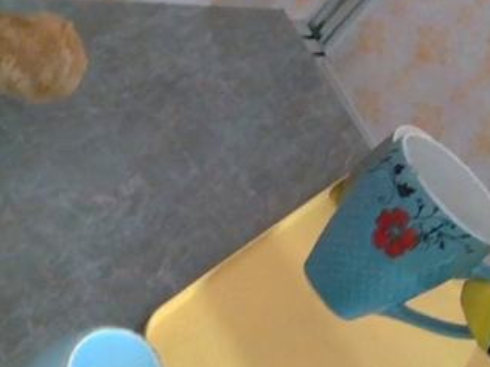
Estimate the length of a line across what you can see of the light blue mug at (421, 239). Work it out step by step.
True size ≈ 10.7 cm
Edges: (370, 313), (470, 170)
Apparent size = √((470 − 370)² + (313 − 170)²) = 174 px
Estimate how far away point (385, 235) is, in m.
0.335
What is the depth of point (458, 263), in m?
0.327
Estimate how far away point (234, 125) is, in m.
0.636
